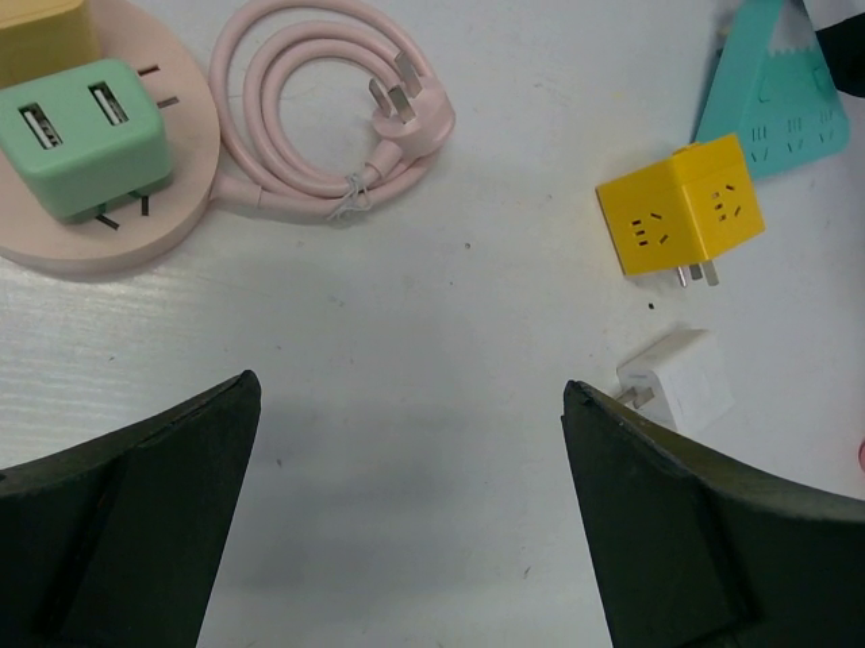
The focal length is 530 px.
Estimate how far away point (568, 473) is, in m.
0.301
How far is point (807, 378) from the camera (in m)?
0.407
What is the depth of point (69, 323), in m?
0.202
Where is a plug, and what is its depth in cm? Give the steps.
Pixel: (673, 384)
Opposite edges: (653, 347), (706, 427)
Size in the image = √((706 − 653)² + (427 − 347)²) = 96 px
Physical size ≈ 5.5 cm
Depth = focal length × physical size ÷ size in the image = 530 × 5.5 ÷ 96 = 30.4 cm
